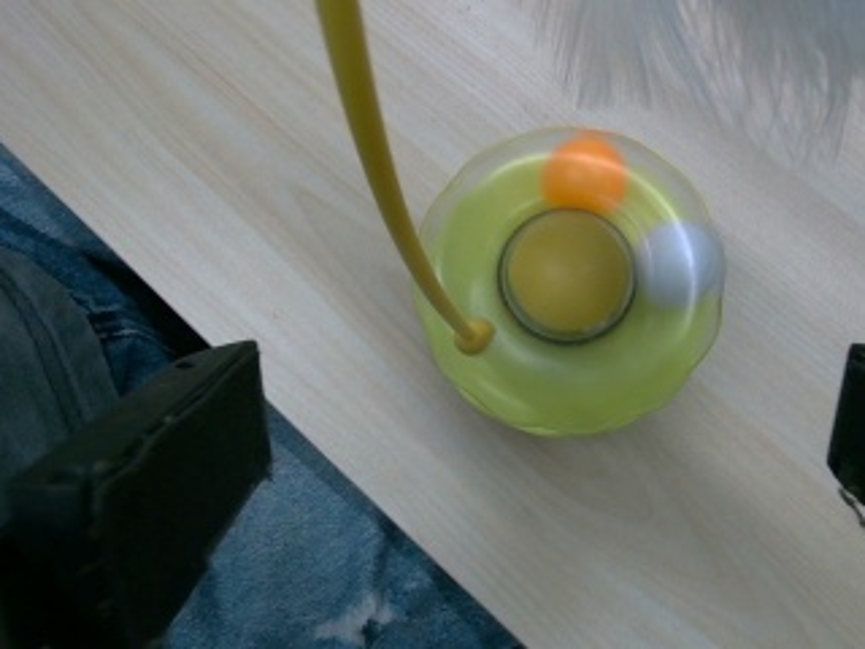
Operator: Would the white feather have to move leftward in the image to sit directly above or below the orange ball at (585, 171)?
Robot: Yes.
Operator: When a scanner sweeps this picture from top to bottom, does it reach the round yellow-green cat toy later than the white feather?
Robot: Yes.
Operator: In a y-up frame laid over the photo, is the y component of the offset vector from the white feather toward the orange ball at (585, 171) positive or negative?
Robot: Negative.
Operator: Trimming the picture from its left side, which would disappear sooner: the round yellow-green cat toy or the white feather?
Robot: The round yellow-green cat toy.
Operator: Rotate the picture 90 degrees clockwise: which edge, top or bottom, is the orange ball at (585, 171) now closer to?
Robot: Bottom.
